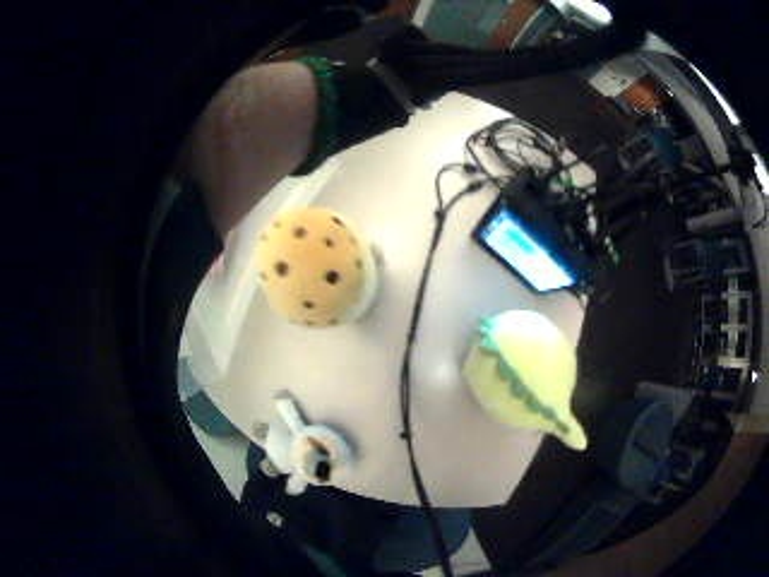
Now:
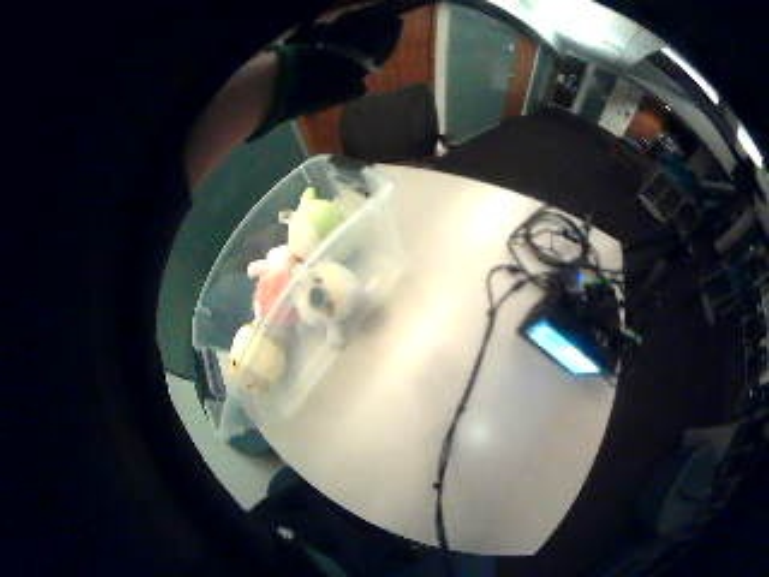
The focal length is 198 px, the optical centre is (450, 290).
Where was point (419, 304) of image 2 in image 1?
[353, 204]
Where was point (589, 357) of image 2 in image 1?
[561, 262]
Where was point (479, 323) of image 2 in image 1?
[424, 224]
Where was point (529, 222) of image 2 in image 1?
[494, 126]
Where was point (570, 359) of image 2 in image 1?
[536, 269]
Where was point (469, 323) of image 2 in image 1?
[412, 224]
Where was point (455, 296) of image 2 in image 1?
[397, 194]
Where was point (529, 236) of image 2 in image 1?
[493, 140]
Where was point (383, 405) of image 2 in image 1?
[313, 331]
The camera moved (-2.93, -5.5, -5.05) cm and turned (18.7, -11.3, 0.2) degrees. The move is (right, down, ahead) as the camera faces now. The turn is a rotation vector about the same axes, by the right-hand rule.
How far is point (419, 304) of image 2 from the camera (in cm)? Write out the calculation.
In image 1: (353, 204)
Lens distortion: too large to triangulate
Depth ~ 32.8 cm
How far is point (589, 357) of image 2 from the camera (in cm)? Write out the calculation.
In image 1: (561, 262)
Lens distortion: too large to triangulate
Depth ~ 19.6 cm
